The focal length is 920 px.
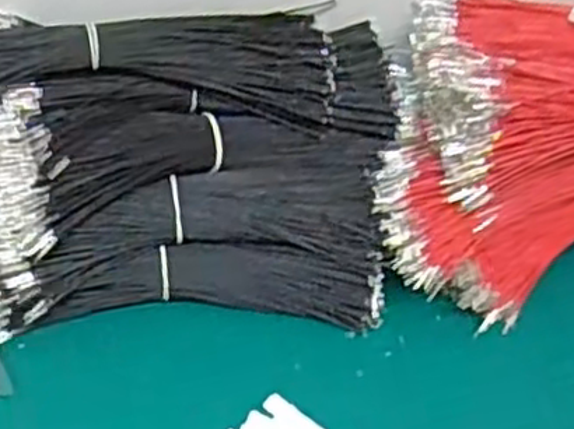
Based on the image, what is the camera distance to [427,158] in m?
0.525

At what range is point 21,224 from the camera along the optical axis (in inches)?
18.94

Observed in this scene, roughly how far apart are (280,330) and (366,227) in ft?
0.242

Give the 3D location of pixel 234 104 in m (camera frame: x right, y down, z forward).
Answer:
(-0.031, -0.063, 0.532)

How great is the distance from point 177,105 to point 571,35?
0.220 meters

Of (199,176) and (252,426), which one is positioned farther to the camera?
(199,176)

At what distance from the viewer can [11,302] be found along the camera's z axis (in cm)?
48.2

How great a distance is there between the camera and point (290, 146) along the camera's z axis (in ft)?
1.745

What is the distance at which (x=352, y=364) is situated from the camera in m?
0.497

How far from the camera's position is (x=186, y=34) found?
52.4 centimetres

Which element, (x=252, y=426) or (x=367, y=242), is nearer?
(x=252, y=426)

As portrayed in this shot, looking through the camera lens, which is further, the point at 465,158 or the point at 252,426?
the point at 465,158

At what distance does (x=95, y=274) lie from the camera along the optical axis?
19.54 inches

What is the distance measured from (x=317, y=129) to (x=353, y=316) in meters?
0.110

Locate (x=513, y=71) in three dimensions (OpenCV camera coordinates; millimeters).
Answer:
(116, -73, 498)

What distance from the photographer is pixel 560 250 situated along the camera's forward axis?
0.533 m

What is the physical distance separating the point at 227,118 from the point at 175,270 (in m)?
0.093

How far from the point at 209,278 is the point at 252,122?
94 millimetres

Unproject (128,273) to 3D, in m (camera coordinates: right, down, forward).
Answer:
(-0.088, 0.032, 0.502)

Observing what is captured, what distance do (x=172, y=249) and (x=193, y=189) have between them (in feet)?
0.117

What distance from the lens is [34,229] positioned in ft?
1.575
